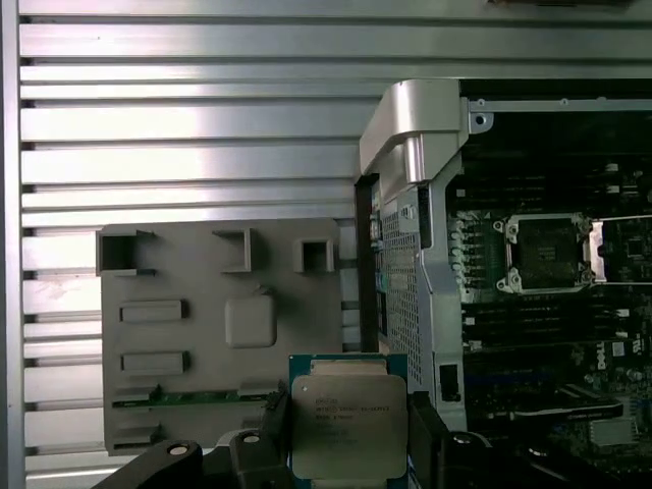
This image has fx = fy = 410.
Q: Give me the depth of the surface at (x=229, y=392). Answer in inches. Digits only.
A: 14.3
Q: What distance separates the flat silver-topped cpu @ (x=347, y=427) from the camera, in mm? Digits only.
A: 148
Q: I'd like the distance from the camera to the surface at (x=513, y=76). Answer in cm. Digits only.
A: 40.6
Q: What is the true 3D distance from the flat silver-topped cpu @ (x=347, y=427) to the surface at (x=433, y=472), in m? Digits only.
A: 0.041
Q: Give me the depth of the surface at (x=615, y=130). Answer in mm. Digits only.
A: 289
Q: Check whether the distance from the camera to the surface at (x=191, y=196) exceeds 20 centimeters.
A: Yes.
